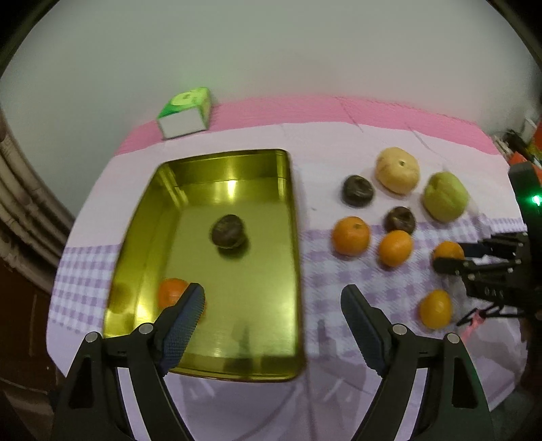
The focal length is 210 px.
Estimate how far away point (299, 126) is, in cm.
35.6
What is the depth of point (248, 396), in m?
0.14
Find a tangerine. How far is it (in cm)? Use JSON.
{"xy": [171, 292], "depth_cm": 16.3}
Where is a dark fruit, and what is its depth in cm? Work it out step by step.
Pixel: (227, 231)
Edges: (210, 238), (244, 227)
Apparent size = sqrt((244 - 210)^2 + (238 - 227)^2) = 36 px
Actual size ≈ 3.8 cm
Distance from the camera = focal length * actual size / apparent size = 210 * 3.8 / 36 = 22.2 cm
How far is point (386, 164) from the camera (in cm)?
23.0
